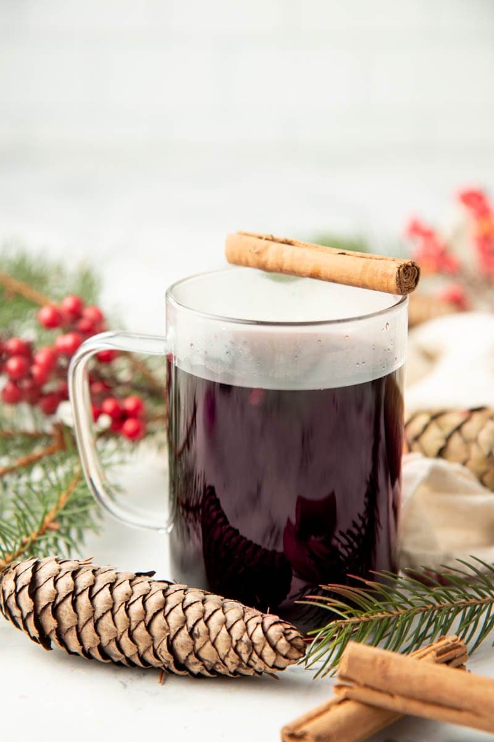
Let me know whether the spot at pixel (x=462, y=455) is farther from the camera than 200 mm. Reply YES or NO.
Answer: YES
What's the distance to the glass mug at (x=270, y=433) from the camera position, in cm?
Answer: 43.2 cm
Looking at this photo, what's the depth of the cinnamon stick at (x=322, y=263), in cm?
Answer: 45.6 cm
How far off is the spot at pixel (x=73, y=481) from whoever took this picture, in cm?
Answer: 52.5 cm
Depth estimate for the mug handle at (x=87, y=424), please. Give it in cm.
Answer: 48.9 cm
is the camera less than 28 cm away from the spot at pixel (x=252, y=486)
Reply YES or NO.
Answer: NO
